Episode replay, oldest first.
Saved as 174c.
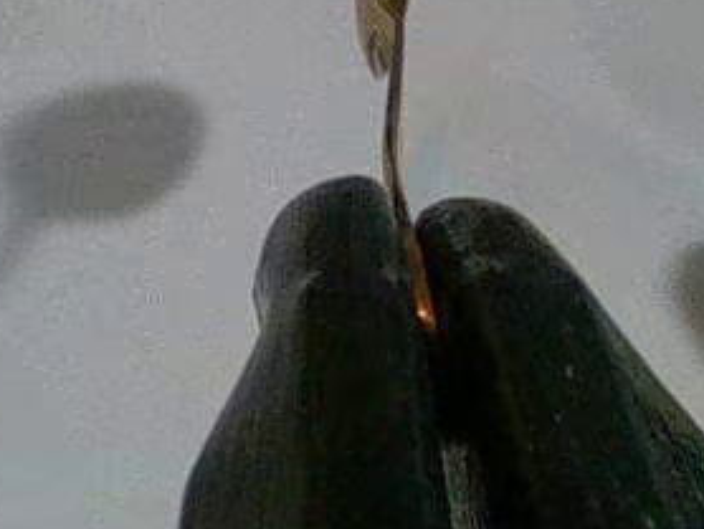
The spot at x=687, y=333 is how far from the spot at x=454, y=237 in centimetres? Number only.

22.0

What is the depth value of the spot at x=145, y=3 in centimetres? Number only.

30.4

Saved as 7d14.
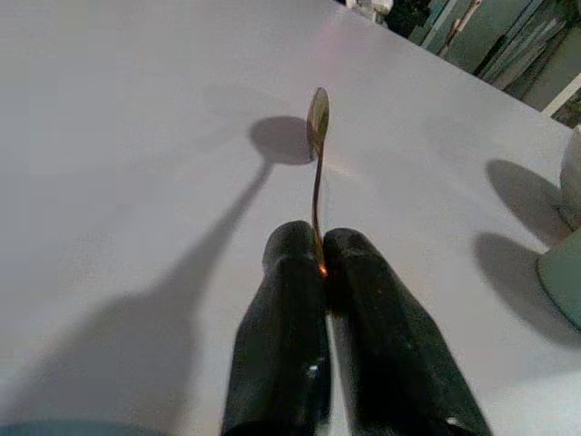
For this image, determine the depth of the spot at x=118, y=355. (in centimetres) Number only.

10.4

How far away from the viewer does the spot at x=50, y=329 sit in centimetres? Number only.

10.1

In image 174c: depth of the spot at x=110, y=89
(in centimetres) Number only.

27.0

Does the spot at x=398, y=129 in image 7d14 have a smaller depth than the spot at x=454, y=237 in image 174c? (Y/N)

N

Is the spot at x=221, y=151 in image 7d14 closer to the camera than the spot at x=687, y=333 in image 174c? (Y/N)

Y

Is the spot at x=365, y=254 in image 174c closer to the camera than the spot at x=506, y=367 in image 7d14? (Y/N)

Y

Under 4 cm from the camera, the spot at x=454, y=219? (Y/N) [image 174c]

N

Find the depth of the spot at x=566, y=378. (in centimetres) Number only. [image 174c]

7.0

